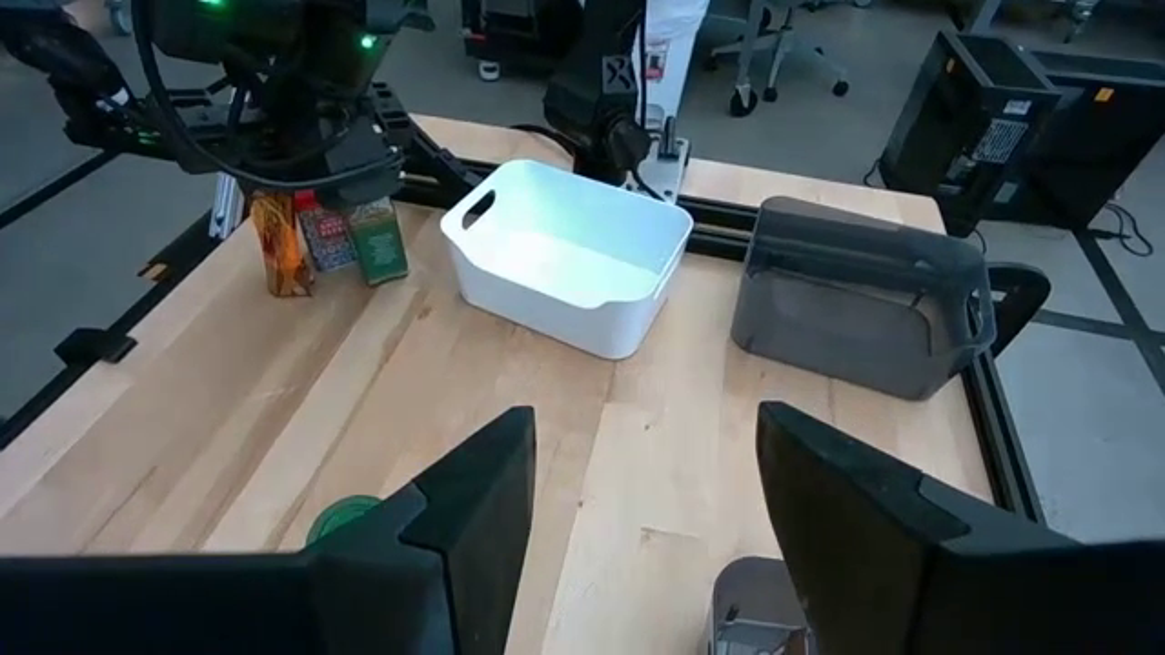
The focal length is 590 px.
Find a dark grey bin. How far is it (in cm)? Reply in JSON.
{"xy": [863, 301], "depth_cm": 52.2}
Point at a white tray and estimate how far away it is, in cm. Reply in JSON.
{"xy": [568, 253], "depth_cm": 60.6}
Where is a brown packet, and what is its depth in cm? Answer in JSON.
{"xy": [273, 206], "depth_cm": 50.3}
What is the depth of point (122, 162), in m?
2.146
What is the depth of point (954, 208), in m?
2.030
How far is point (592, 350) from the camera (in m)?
0.512
